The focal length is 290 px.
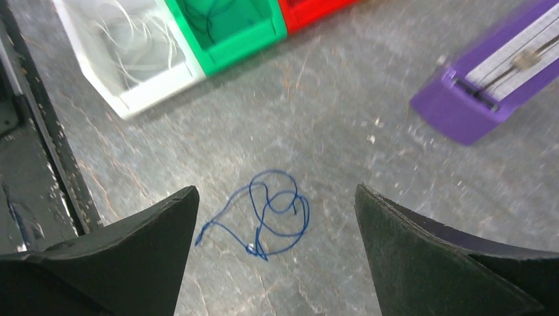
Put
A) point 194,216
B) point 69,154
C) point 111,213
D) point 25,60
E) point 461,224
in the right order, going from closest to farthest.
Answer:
point 194,216, point 461,224, point 111,213, point 69,154, point 25,60

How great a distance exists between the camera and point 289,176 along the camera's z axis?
1.188ft

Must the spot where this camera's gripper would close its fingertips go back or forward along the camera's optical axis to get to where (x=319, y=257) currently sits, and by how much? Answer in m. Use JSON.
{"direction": "forward", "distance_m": 0.189}

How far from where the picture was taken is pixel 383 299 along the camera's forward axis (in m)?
0.113

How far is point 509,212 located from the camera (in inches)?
13.36

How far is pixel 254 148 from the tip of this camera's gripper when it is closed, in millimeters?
227

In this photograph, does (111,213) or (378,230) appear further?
(111,213)

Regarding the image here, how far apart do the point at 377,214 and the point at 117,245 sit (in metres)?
0.094

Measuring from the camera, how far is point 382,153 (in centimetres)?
36.3

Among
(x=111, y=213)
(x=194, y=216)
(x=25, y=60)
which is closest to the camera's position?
(x=194, y=216)

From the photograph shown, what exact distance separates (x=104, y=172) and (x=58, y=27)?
0.814ft

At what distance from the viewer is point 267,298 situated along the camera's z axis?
1.086 feet

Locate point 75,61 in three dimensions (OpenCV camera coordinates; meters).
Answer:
(-0.299, -0.143, 0.416)

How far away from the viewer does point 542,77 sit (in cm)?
25.3

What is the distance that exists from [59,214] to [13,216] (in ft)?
0.193

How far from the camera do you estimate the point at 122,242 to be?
7.9 centimetres

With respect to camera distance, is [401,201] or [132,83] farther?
[132,83]

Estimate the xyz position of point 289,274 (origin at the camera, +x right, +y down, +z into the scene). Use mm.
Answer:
(13, 138, 336)

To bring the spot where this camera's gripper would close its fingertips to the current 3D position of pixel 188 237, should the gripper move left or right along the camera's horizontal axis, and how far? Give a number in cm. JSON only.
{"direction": "left", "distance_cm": 4.1}

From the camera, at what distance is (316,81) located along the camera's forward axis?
39.0 cm

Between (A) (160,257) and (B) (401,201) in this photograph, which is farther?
(B) (401,201)

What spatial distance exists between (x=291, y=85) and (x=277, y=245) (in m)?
0.211

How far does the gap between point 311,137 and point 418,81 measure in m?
0.164

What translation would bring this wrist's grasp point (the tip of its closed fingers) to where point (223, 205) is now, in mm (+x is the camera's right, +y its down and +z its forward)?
(-67, 41, 208)

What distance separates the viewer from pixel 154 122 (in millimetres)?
388

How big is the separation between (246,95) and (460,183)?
0.972ft

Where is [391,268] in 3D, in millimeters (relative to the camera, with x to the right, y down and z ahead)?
(41, 40, 103)
